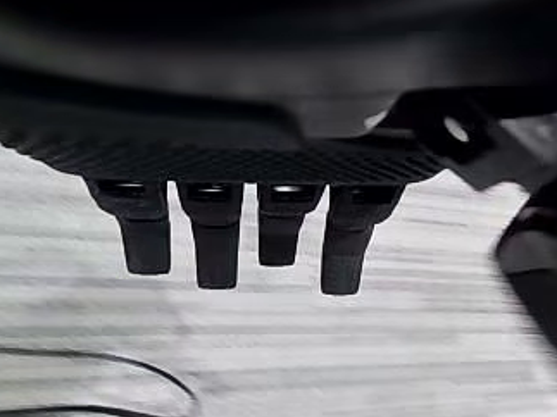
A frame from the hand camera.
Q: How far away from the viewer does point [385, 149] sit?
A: 3.3 in
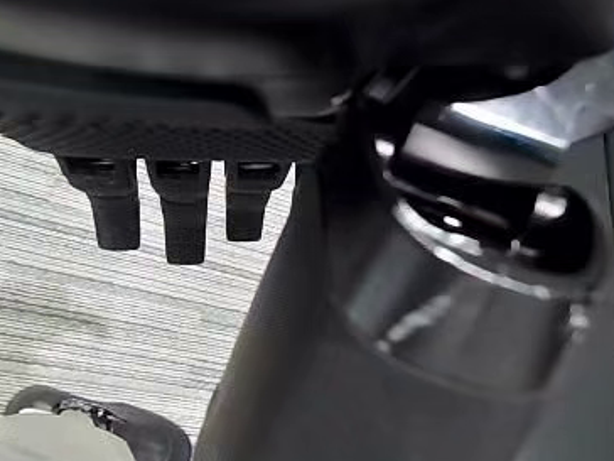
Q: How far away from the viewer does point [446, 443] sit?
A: 2.9 in
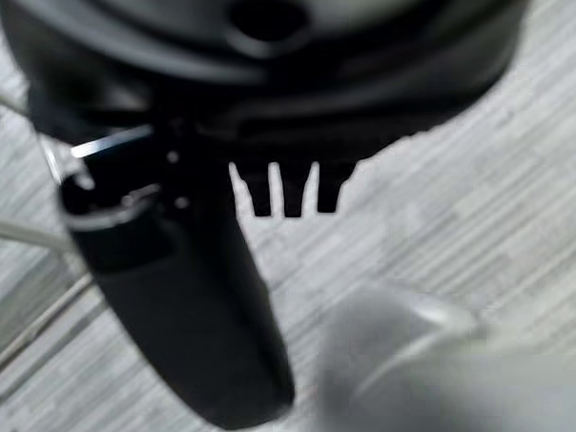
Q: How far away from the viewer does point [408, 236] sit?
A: 24.2 in
